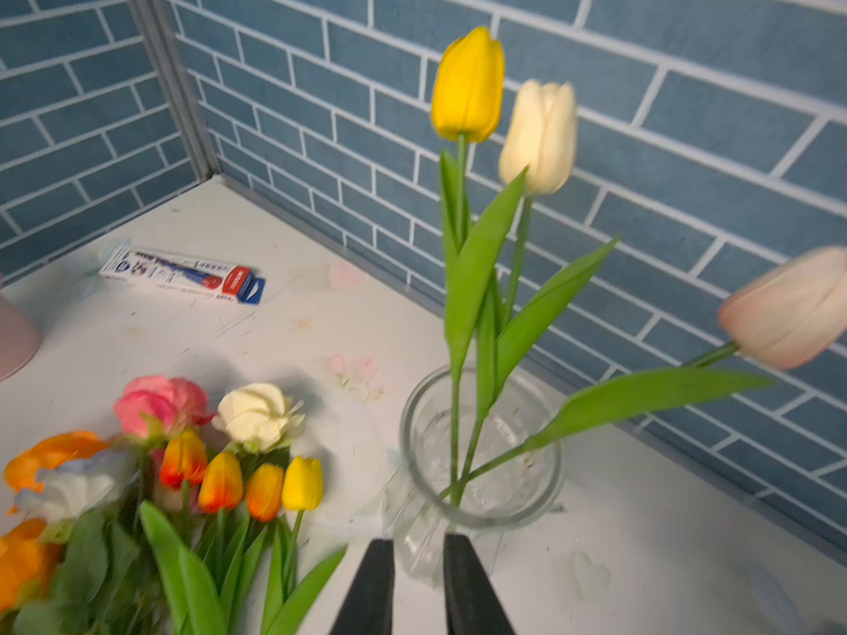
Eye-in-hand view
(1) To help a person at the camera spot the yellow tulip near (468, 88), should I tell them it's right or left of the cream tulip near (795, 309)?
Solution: Left
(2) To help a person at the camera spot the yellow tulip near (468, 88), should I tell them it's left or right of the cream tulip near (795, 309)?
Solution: Left
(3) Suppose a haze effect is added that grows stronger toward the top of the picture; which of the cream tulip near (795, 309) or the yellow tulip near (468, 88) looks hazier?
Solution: The yellow tulip
